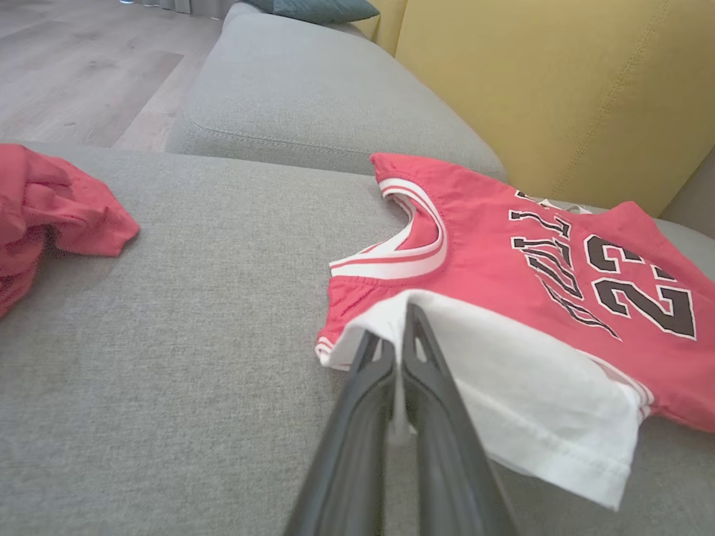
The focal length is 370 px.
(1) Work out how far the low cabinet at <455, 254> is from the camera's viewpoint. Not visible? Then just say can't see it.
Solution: can't see it
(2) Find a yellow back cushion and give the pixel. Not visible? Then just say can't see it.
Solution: <575, 83>
